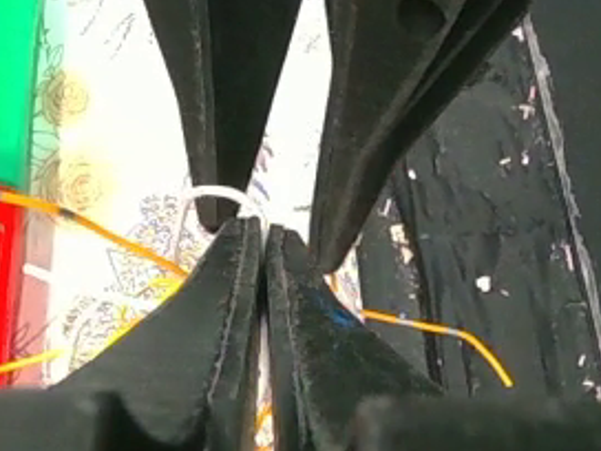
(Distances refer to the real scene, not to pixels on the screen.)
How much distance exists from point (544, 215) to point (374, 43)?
23.0 cm

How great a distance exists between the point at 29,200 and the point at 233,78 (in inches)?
7.00

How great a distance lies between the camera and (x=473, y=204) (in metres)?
0.357

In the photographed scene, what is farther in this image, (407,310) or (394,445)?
(407,310)

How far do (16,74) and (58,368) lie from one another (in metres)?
0.116

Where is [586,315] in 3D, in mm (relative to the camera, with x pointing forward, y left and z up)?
(343, -110, -34)

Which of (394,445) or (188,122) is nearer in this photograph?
(394,445)

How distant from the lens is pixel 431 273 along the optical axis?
35.0 centimetres

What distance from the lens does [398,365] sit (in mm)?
89

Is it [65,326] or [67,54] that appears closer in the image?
[65,326]

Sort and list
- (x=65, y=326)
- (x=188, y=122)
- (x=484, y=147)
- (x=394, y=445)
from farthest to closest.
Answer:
(x=484, y=147)
(x=65, y=326)
(x=188, y=122)
(x=394, y=445)

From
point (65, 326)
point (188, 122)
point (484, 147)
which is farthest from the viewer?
point (484, 147)

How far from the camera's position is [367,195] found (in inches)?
6.99

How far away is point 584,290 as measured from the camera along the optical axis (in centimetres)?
34.5

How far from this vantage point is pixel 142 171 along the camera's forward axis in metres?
0.359

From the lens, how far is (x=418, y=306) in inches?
13.70

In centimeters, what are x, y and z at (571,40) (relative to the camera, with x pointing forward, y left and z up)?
(37.3, -11.7, 8.0)

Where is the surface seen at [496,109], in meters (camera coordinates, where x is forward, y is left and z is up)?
(0.367, -0.083, 0.050)

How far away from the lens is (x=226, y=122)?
179 millimetres

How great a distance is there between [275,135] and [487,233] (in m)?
0.095

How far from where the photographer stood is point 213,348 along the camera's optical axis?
0.091m

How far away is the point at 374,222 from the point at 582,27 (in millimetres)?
126
